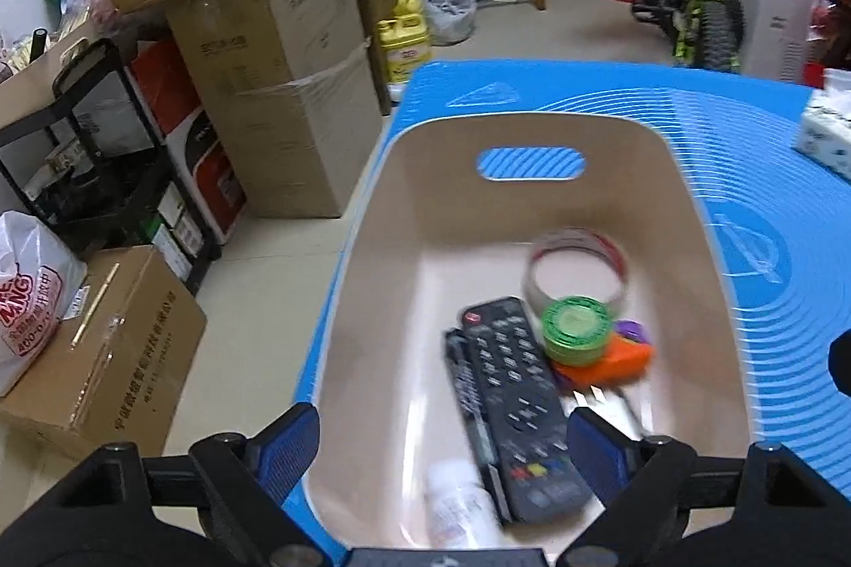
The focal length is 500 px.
Next, the distance between the flat green round tin at (574,330) and the dark pen at (466,386). Use cm. Answer in a sentence.
Answer:
It comes to 8.2 cm.
Can you estimate how far the beige plastic bin at (379,231) is from the white bottle at (459,504)? Use cm. Tell me briefly.
Answer:
Roughly 17.8 cm in a straight line.
Please work out how wide the long black remote is. Use cm. Answer in a sentence.
Answer:
My estimate is 4.6 cm.
Quick one: is the flat green round tin under 7 cm wide?
Answer:
Yes.
Say which is more distant from the camera: the white bottle or the beige plastic bin. Tell me briefly.
Answer:
Looks like the beige plastic bin.
Measure the blue mat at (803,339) to the long black remote at (523,416), straight line. Use cm. Tell me briefly.
Answer:
approx 24.6 cm
i need the depth for the flat green round tin
Use cm. Tell me briefly.
Answer:
Approximately 32.1 cm.
